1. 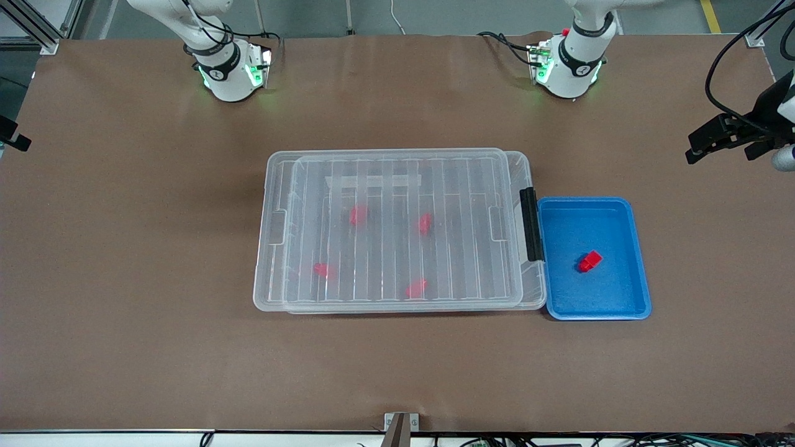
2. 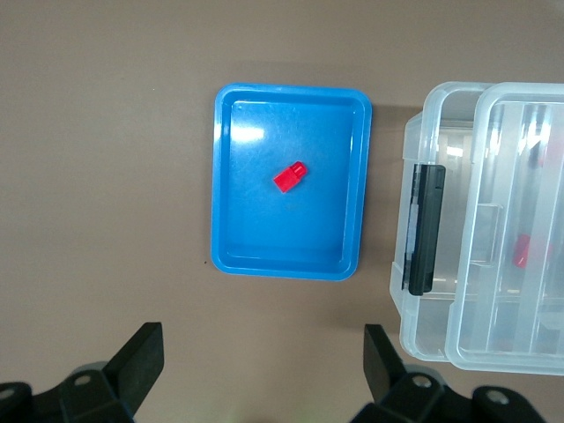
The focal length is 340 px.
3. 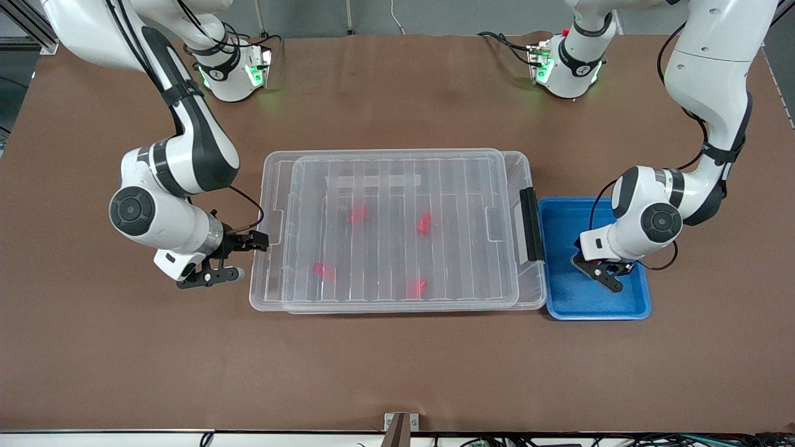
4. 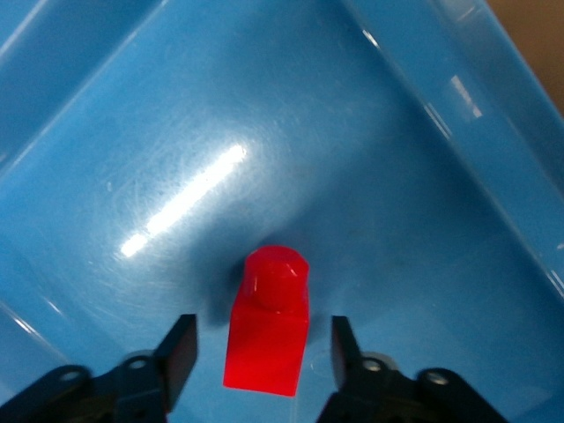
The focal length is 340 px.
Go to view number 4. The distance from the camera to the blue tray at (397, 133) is 14.4cm.
